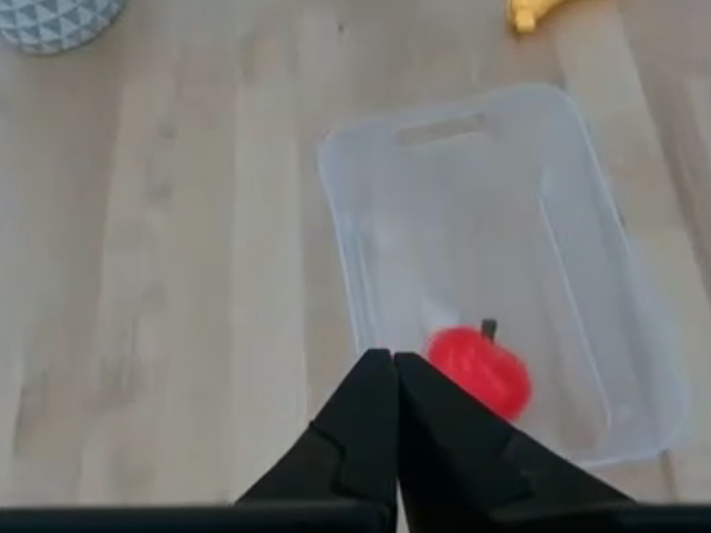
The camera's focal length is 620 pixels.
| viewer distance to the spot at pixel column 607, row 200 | 15 in |
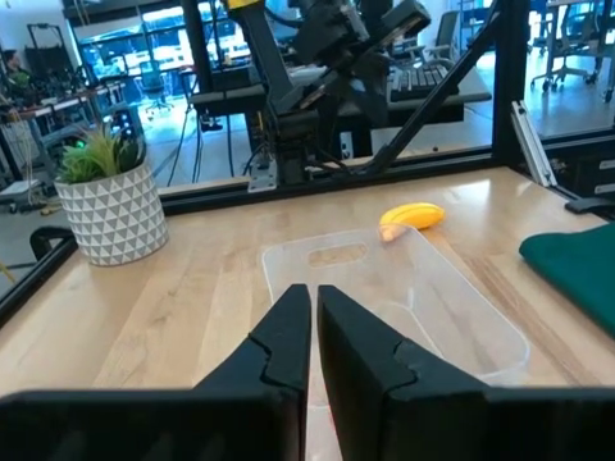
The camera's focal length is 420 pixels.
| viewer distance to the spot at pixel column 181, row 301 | 18 in |
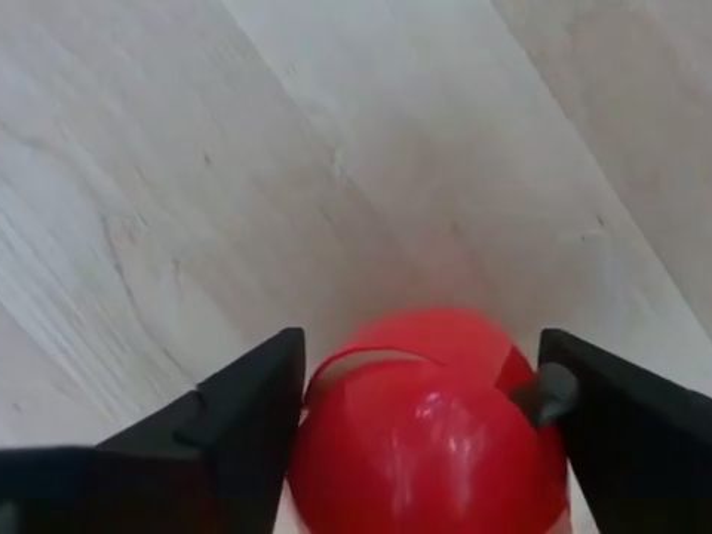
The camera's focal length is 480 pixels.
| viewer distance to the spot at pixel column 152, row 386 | 5 in |
